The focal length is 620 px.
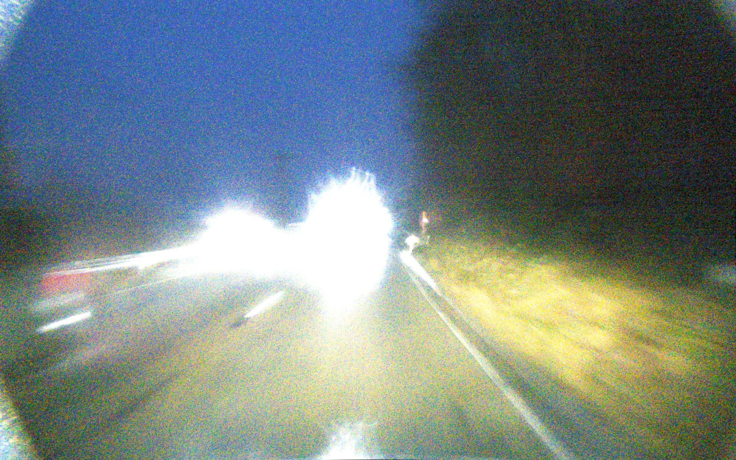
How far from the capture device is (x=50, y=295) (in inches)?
240

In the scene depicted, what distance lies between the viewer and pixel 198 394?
5664mm

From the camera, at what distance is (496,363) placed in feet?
23.5

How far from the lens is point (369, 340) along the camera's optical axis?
27.5ft

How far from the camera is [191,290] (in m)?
14.4

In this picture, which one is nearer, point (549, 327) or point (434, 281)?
point (549, 327)

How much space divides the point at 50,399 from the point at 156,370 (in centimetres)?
126

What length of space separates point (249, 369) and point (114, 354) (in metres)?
1.70

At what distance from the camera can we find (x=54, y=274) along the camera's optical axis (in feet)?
19.7

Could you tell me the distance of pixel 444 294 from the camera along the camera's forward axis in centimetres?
1422

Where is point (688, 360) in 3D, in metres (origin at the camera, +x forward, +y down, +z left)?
(5.63, 1.16, -2.86)

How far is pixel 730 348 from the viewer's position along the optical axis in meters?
5.49

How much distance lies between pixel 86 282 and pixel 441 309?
6843 millimetres

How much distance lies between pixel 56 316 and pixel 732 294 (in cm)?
676

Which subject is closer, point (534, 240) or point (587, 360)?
point (587, 360)

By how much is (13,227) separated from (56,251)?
18.8 inches

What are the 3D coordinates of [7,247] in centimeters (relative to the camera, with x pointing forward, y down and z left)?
(544, 18, 322)

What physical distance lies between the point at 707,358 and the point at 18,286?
6.11 m

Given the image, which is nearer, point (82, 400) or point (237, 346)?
point (82, 400)

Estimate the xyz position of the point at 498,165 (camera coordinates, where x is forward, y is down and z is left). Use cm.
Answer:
(2100, -196, -423)

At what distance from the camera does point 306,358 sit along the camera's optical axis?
7.29 m

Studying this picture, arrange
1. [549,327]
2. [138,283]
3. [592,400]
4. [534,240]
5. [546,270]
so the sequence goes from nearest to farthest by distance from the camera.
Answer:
[592,400] → [549,327] → [546,270] → [534,240] → [138,283]

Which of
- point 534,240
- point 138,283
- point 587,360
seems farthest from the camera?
point 138,283
